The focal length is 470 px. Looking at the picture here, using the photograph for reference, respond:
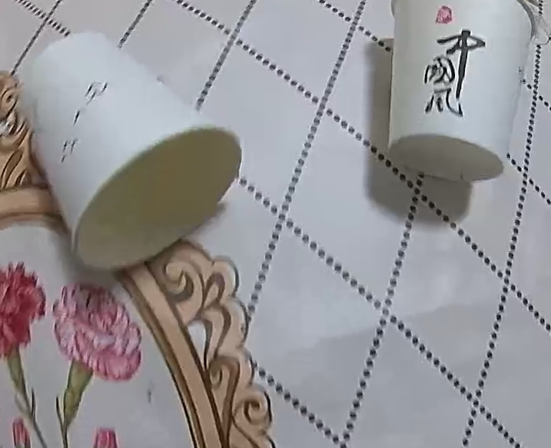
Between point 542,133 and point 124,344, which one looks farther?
point 542,133

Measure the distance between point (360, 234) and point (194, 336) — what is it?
0.281ft

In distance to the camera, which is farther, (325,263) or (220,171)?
(325,263)

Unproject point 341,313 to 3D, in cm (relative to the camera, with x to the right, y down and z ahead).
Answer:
(2.9, 3.8, 20.1)

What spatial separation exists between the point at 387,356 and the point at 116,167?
0.136 meters

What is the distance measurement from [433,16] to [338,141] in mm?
76

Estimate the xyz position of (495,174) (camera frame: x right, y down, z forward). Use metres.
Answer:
(0.096, -0.026, 0.195)

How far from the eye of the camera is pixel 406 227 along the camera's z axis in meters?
0.215

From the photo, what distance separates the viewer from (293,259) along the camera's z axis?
0.206 metres

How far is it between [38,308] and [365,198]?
0.156 m

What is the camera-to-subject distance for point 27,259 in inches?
7.81

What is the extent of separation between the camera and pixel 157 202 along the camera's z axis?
0.169 metres

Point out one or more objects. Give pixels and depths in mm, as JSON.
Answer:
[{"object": "tipped cup", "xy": [129, 157], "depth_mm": 141}, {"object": "calligraphy cup", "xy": [456, 77], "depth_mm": 178}]

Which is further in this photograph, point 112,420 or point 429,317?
point 429,317

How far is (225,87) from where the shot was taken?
22.9cm

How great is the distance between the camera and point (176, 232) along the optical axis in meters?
0.197

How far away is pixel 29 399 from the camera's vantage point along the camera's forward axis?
180mm

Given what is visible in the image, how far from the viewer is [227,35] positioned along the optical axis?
9.42 inches
